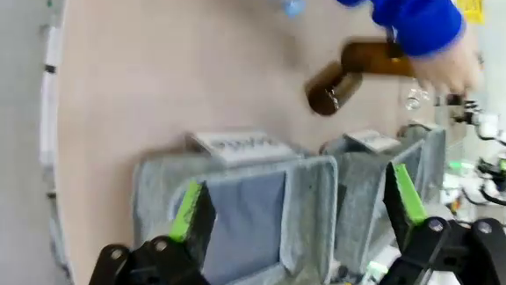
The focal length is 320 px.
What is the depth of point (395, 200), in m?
0.12
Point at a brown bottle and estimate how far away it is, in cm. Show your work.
Location: (332, 87)
Edges: (311, 108), (345, 73)
Size in the image = √((345 − 311)² + (108 − 73)²) = 49 px
Actual size ≈ 8.3 cm
Depth = focal length × actual size ÷ size in the image = 320 × 8.3 ÷ 49 = 54.2 cm
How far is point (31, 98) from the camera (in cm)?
83.0
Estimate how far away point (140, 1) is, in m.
0.31
